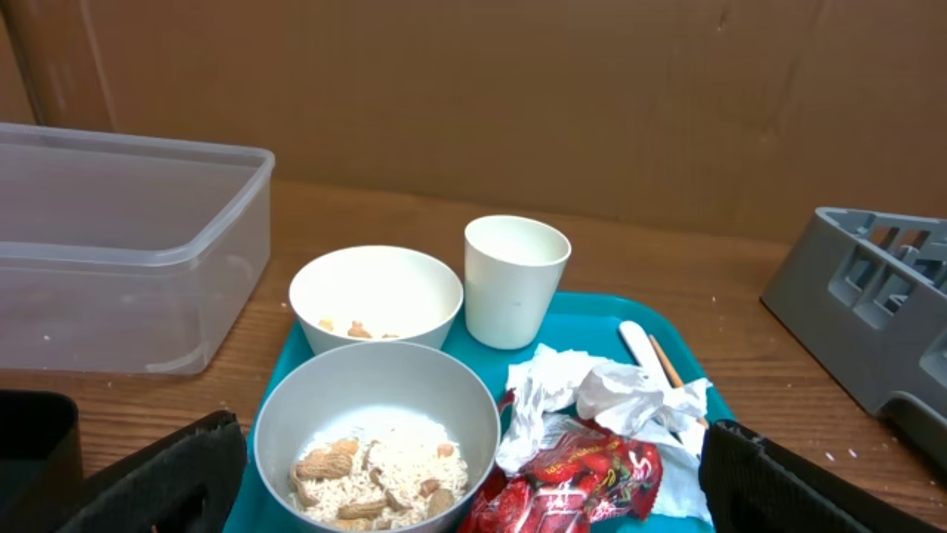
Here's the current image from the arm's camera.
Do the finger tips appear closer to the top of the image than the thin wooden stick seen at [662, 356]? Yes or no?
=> No.
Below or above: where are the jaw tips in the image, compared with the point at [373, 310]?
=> Below.
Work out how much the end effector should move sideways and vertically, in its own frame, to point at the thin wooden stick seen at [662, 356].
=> 5.8 inches right, then 6.2 inches down.
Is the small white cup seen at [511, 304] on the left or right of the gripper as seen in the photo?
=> Right.
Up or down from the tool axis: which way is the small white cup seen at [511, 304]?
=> Down.
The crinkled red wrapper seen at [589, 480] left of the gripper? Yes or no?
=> No.
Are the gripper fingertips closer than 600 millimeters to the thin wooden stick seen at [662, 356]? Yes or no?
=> Yes.
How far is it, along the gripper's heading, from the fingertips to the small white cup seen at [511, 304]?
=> Approx. 8.6 inches.
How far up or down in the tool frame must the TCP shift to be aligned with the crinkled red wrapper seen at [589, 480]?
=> 4.2 inches down.
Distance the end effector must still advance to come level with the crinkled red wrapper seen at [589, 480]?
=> Approx. 3.1 inches.
